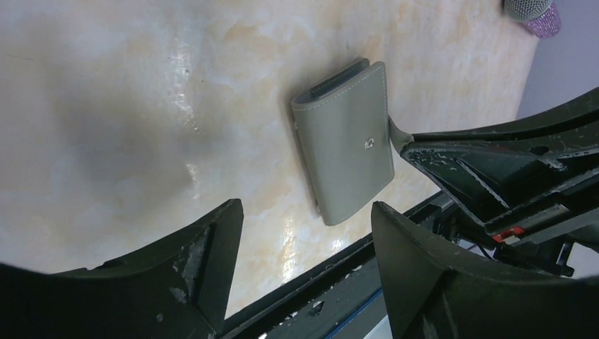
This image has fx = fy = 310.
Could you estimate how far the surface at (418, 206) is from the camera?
Around 15 in.

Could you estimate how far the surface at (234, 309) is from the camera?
Around 8 in.

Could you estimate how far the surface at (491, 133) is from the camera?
Around 8 in.

